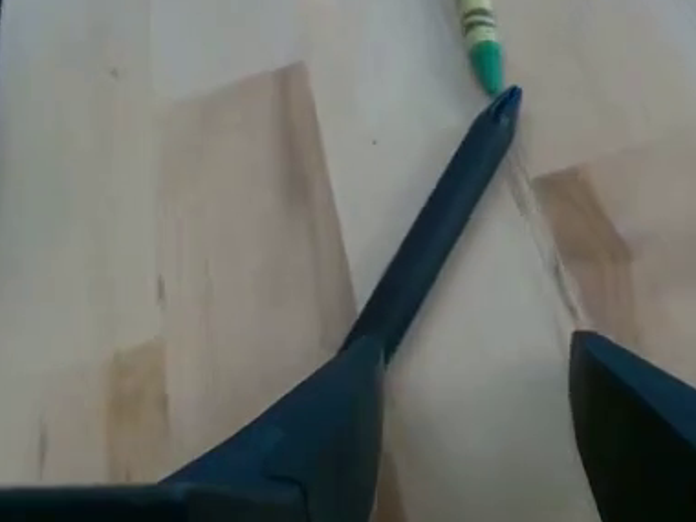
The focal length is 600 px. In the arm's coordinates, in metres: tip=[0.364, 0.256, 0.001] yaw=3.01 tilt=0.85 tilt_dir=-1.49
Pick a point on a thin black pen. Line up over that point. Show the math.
Thin black pen: at (435, 237)
Going straight down, the gripper lands at: (479, 375)
Error right in the image: about -0.007 m
Error up in the image: about 0.029 m
Image right, in the arm's axes = (cos(yaw), sin(yaw)) = (cos(3.01), sin(3.01)) = (-0.991, 0.131)
Image up, in the arm's axes = (-sin(yaw), cos(yaw)) = (-0.131, -0.991)
Move = error right * image right + error up * image up = -0.007 * (-0.991, 0.131) + 0.029 * (-0.131, -0.991) = (0.003, -0.030) m
Target = tip + move = (0.364, 0.256) + (0.003, -0.030) = (0.367, 0.226) m
Distance to move = sqrt(0.003^2 + (-0.030)^2) = 0.030 m
Lined up before moving (within 0.02 m)? 0.030 >= 0.02, so no
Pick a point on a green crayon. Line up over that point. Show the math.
Green crayon: at (471, 8)
Going straight down, the gripper lands at: (479, 375)
Error right in the image: about 0.004 m
Error up in the image: about 0.094 m
Image right, in the arm's axes = (cos(yaw), sin(yaw)) = (cos(3.01), sin(3.01)) = (-0.991, 0.131)
Image up, in the arm's axes = (-sin(yaw), cos(yaw)) = (-0.131, -0.991)
Move = error right * image right + error up * image up = 0.004 * (-0.991, 0.131) + 0.094 * (-0.131, -0.991) = (-0.016, -0.093) m
Target = tip + move = (0.364, 0.256) + (-0.016, -0.093) = (0.348, 0.163) m
Distance to move = sqrt((-0.016)^2 + (-0.093)^2) = 0.094 m
Lined up before moving (within 0.02 m)? 0.094 >= 0.02, so no
